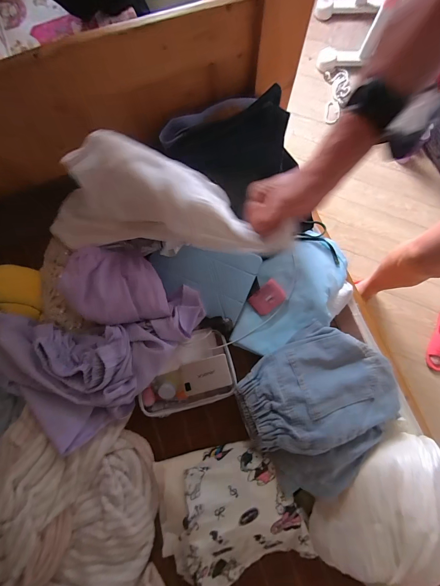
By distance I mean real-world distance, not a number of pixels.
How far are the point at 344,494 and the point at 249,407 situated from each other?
0.782 feet

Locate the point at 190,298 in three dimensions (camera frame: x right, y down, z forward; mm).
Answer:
(-69, 14, 628)

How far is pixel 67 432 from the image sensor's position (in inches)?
21.91

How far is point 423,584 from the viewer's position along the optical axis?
0.48 metres

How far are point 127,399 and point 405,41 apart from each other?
2.251 ft

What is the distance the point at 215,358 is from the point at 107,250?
1.122 feet

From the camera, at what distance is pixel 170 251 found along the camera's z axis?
2.072 ft

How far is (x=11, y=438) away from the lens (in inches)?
22.03

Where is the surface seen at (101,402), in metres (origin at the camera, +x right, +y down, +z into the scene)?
(-0.246, 0.228, 0.560)

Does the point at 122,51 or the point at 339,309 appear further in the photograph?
the point at 339,309

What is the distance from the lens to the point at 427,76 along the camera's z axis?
0.29 m

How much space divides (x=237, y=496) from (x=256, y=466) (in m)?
0.06

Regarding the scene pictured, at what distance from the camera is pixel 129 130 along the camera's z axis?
0.60m

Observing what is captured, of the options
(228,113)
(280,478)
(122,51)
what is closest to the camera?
(122,51)

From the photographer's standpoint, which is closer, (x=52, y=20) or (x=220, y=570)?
(x=220, y=570)

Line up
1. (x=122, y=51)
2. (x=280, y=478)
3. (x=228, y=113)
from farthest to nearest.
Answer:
(x=228, y=113)
(x=280, y=478)
(x=122, y=51)

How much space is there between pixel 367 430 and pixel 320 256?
0.37 meters

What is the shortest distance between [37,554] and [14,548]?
0.145 ft

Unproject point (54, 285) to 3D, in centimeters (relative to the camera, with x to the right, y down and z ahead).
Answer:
(-37.3, -1.8, 61.0)

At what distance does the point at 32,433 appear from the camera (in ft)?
1.86

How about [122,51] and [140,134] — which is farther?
[140,134]

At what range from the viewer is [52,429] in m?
0.55

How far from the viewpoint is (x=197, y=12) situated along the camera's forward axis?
441 millimetres
